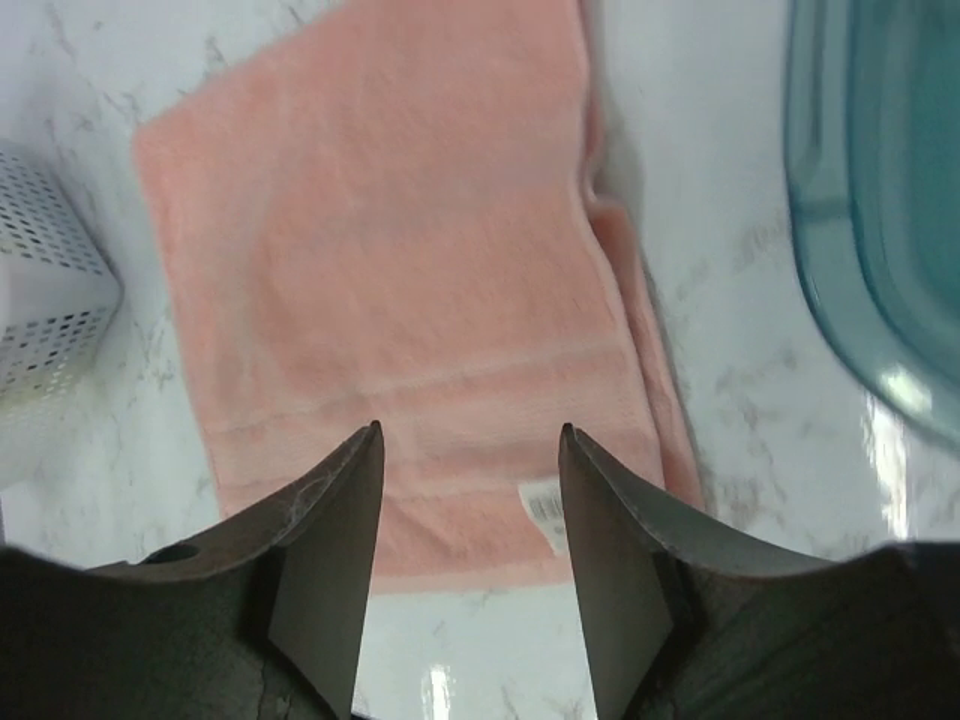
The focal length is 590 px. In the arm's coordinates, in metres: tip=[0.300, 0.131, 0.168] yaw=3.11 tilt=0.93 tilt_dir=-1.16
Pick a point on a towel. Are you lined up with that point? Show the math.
Towel: pixel (392, 246)
Going straight down, the gripper lands at: (635, 387)
Offset right in the picture: about -0.138 m
Offset up in the picture: about 0.078 m
Picture right, in the arm's axes = (cos(yaw), sin(yaw)) = (cos(3.11), sin(3.11)) = (-1.000, 0.032)
Picture up, in the arm's axes = (-sin(yaw), cos(yaw)) = (-0.032, -1.000)
Move = offset right * picture right + offset up * picture up = -0.138 * (-1.000, 0.032) + 0.078 * (-0.032, -1.000) = (0.136, -0.082) m
Target = tip + move = (0.300, 0.131) + (0.136, -0.082) = (0.436, 0.049) m
Length of the move = sqrt(0.136^2 + (-0.082)^2) = 0.159 m
Lined up (within 0.02 m)? 0.159 >= 0.02, so no
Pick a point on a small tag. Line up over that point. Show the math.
Small tag: pixel (542, 501)
Going straight down, the gripper lands at: (635, 387)
Offset right in the picture: about -0.050 m
Offset up in the picture: about -0.064 m
Picture right, in the arm's axes = (cos(yaw), sin(yaw)) = (cos(3.11), sin(3.11)) = (-1.000, 0.032)
Picture up, in the arm's axes = (-sin(yaw), cos(yaw)) = (-0.032, -1.000)
Move = offset right * picture right + offset up * picture up = -0.050 * (-1.000, 0.032) + (-0.064) * (-0.032, -1.000) = (0.052, 0.062) m
Target = tip + move = (0.300, 0.131) + (0.052, 0.062) = (0.352, 0.193) m
Length of the move = sqrt(0.052^2 + 0.062^2) = 0.081 m
Lined up before the move (within 0.02 m)? 0.081 >= 0.02, so no
